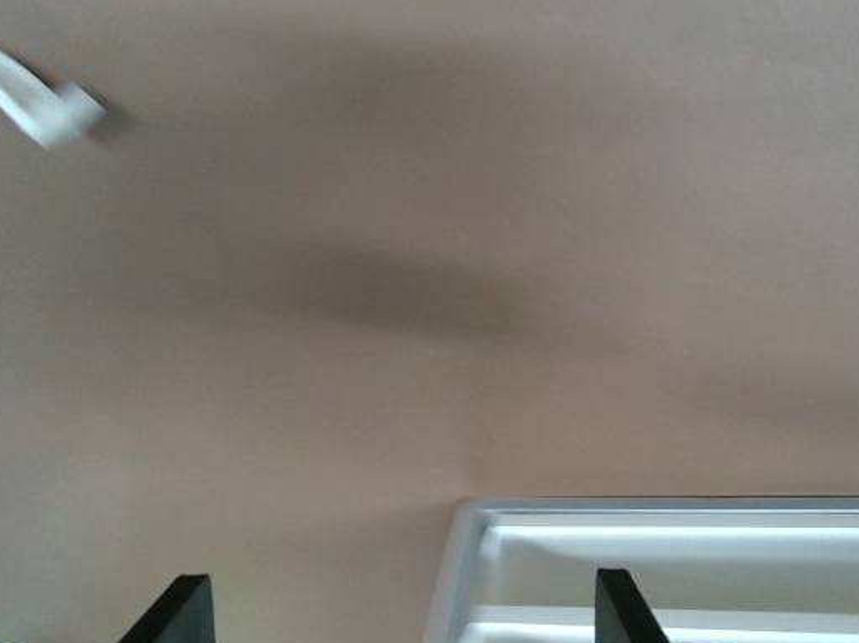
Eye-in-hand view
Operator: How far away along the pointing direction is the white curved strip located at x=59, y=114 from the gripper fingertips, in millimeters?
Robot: 155 mm.
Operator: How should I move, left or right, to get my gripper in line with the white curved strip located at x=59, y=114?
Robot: Left.
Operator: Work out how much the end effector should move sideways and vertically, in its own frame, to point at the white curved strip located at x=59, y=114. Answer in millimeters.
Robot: 175 mm left, then 156 mm up.
